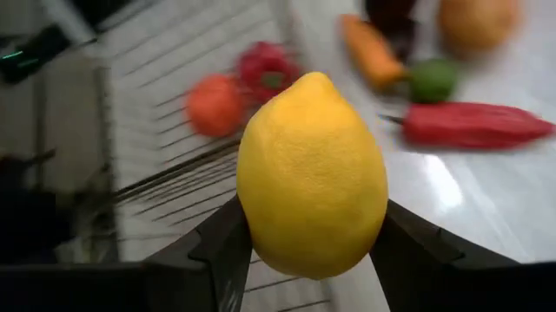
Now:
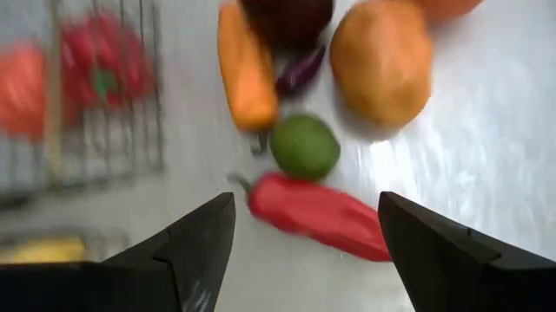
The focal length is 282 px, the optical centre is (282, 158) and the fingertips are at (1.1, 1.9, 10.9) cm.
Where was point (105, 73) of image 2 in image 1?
[273, 74]
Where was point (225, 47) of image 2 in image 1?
[351, 40]
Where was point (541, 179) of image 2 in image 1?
out of view
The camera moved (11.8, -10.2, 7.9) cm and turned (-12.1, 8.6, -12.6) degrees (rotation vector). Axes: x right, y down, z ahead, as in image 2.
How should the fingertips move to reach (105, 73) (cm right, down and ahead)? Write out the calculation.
Same point in image 1: (273, 74)
Lens distortion: small
Corrected for the turn = (273, 74) rotated by (12.1, -8.6, 12.6) degrees = (255, -2)
Shift in x = 255 − 105 = 150 px
Pixels from centre = 255 − 282 = -27 px
Depth = (focal length × move right − pixels from centre × move ahead) ÷ shift = (282 × 11.8 − (-27) × 7.9) ÷ 150 = (3327.6 − (-213.3)) ÷ 150 = 3540.9 ÷ 150 = 23.6 cm
Right of the camera ≈ -15.0 cm
Down from the camera ≈ -7.3 cm
From the fingertips = (right, down, depth) − fingertips = (-15.0, -7.3, 23.6) − (1.1, 1.9, 10.9) = (-16.1, -9.2, 12.7) cm
Between the fingers? no
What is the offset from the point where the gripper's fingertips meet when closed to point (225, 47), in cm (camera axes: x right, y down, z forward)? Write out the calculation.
Same point in image 1: (351, 40)
Lens distortion: small
Corrected for the turn = (351, 40) rotated by (12.1, -8.6, 12.6) degrees = (345, -16)
Shift in x = 345 − 225 = 120 px
Pixels from centre = 345 − 282 = 63 px
Depth = (focal length × move right − pixels from centre × move ahead) ÷ shift = (282 × 11.8 − 63 × 7.9) ÷ 120 = (3327.6 − 497.7) ÷ 120 = 2829.9 ÷ 120 = 23.6 cm
Right of the camera = (x − centre x) × depth ÷ focal length = (225 − 282) × 23.6 ÷ 282 = -4.8 cm
Down from the camera = (y − centre y) × depth ÷ focal length = (47 − 158) × 23.6 ÷ 282 = -9.3 cm
From the fingertips = (right, down, depth) − fingertips = (-4.8, -9.3, 23.6) − (1.1, 1.9, 10.9) = (-5.9, -11.2, 12.7) cm
Between the fingers? no
